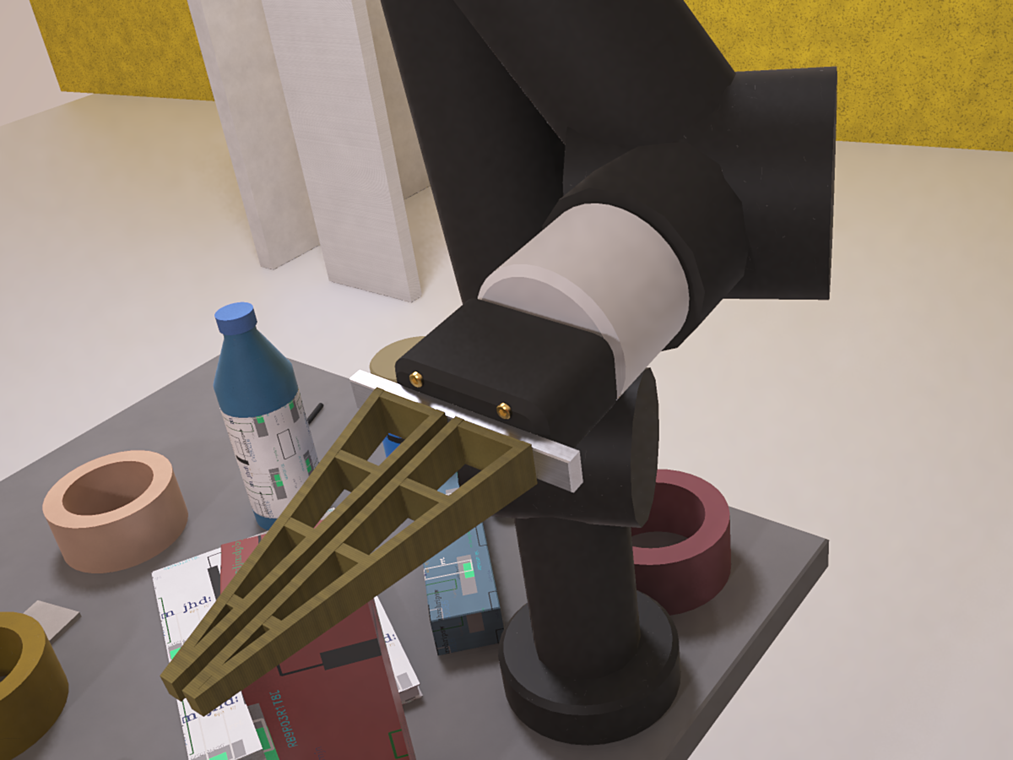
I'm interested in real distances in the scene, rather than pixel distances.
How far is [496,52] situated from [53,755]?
570mm

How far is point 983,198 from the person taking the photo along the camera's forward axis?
279.5cm

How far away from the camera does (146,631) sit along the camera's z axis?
2.623 ft

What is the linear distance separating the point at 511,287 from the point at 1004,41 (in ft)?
10.002

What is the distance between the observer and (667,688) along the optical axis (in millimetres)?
657

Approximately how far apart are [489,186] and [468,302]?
0.369ft

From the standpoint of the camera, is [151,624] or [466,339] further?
[151,624]

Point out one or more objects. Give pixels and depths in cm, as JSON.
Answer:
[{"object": "bottle", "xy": [262, 414], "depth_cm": 82.4}]

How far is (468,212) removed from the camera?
0.465 m

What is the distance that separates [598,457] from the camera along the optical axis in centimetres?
55.2

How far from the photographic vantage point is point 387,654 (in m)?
0.601

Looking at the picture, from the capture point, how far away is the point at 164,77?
192.05 inches

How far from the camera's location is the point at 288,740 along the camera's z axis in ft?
1.768

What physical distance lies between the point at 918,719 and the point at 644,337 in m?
1.270

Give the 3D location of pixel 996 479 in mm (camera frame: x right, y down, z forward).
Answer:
(845, 171, 1813)

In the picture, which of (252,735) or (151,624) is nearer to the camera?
(252,735)

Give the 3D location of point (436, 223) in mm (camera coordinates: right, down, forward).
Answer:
(-209, -470, 3156)

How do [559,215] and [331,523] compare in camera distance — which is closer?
[331,523]
